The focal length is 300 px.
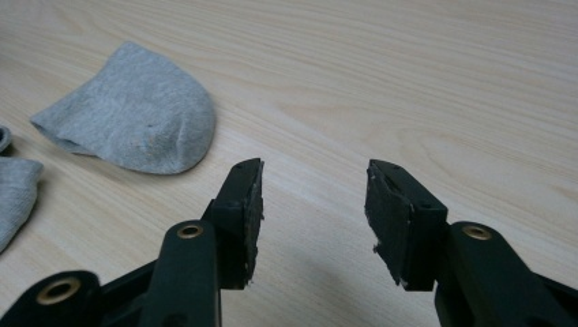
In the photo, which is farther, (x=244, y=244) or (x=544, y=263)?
(x=544, y=263)

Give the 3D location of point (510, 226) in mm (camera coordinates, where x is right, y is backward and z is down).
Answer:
(105, -139, 30)

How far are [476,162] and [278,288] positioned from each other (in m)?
0.125

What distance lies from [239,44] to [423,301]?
0.215 m

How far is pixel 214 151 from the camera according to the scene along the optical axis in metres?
0.172

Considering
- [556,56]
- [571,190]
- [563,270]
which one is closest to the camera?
[563,270]

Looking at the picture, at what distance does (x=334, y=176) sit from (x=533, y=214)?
0.097 metres

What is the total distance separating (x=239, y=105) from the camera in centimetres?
19.5

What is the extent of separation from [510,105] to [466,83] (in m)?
0.030

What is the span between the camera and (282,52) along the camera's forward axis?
0.229 metres

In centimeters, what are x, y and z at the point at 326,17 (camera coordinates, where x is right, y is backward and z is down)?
(3.3, -25.9, -12.8)

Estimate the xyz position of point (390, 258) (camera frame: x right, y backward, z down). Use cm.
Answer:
(2.7, -7.8, 2.5)

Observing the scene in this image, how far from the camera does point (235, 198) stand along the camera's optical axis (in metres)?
0.074

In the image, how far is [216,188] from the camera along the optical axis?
0.157m

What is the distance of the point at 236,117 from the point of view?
18.8 centimetres

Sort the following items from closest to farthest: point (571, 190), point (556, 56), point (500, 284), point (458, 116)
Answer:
1. point (500, 284)
2. point (571, 190)
3. point (458, 116)
4. point (556, 56)

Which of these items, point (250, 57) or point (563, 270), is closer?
point (563, 270)

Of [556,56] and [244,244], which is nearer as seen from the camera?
[244,244]

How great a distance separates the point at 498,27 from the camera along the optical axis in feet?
0.792

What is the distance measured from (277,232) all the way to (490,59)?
203mm

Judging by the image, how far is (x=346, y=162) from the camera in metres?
0.164

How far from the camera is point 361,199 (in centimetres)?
15.0

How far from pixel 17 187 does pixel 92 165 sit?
33mm
